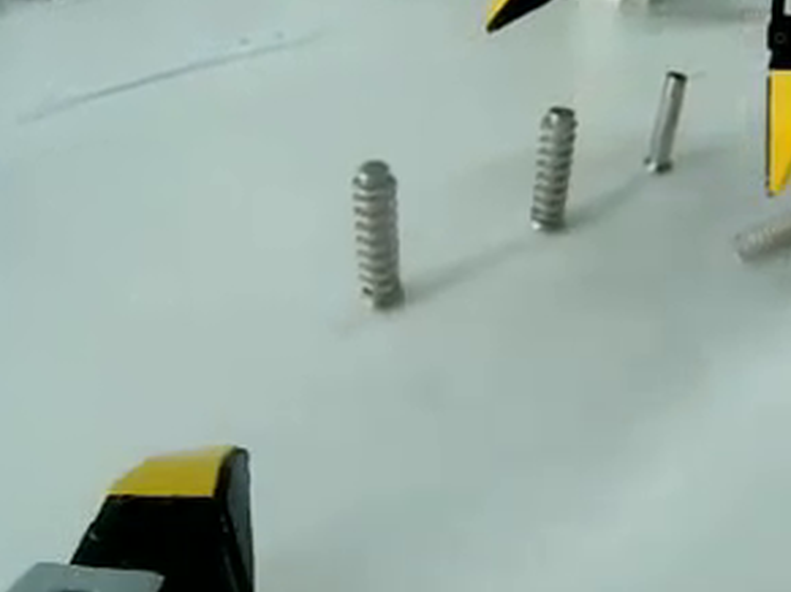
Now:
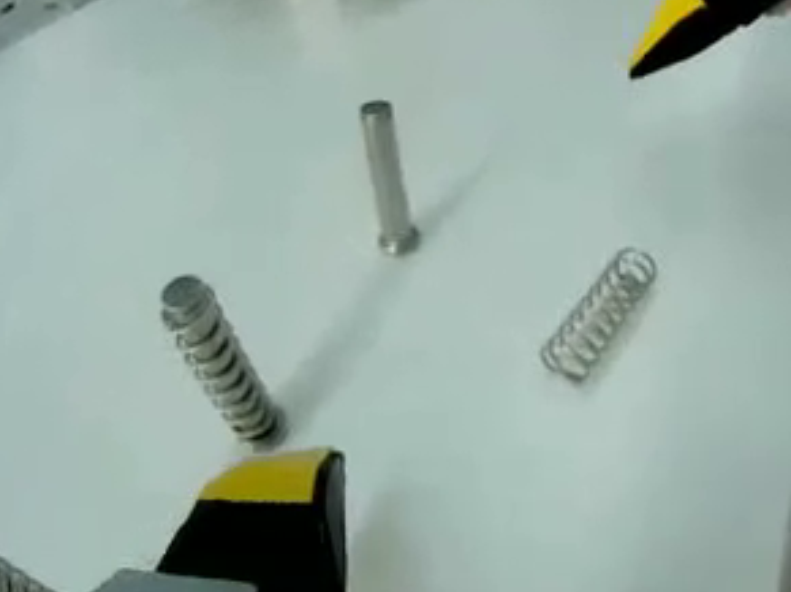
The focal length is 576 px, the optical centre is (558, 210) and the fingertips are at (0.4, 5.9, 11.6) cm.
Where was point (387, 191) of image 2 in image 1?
[667, 132]
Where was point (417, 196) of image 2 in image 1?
[673, 149]
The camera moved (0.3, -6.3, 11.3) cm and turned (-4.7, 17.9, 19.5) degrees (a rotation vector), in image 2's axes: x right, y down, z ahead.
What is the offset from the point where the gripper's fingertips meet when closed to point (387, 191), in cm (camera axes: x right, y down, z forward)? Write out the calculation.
Match in image 1: (667, 132)
Lens distortion: small
Without the rotation = (667, 132) rotated by (4.7, -17.9, -19.5) degrees = (448, 82)
Parallax in y = 82 - 191 = -109 px
Pixels from centre = 82 - 210 = -128 px
Depth = (focal length · move down - pixels from centre · move ahead) / parallax = (576 · (-6.3) - (-128) · 11.3) / (-109) = (-3628.8 - (-1446.4)) / (-109) = -2182.4 / (-109) = 20.0 cm
Right of the camera ≈ -6.1 cm
Down from the camera ≈ -0.7 cm
Offset = (right, down, depth) - fingertips = (-6.1, -0.7, 20.0) - (0.4, 5.9, 11.6) = (-6.5, -6.6, 8.4) cm
Between the fingers? no
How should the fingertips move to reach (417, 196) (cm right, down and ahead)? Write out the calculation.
Match in image 1: (673, 149)
Lens distortion: small
Without the rotation = (673, 149) rotated by (4.7, -17.9, -19.5) degrees = (460, 97)
Parallax in y = 97 - 196 = -99 px
Pixels from centre = 97 - 210 = -113 px
Depth = (focal length · move down - pixels from centre · move ahead) / parallax = (576 · (-6.3) - (-113) · 11.3) / (-99) = (-3628.8 - (-1276.9)) / (-99) = -2351.9 / (-99) = 23.8 cm
Right of the camera = (x - centre x) · depth / focal length = (417 - 558) · 23.8 / 576 = -5.8 cm
Down from the camera = (y - centre y) · depth / focal length = (196 - 210) · 23.8 / 576 = -0.6 cm
Offset = (right, down, depth) - fingertips = (-5.8, -0.6, 23.8) - (0.4, 5.9, 11.6) = (-6.2, -6.5, 12.2) cm
Between the fingers? no
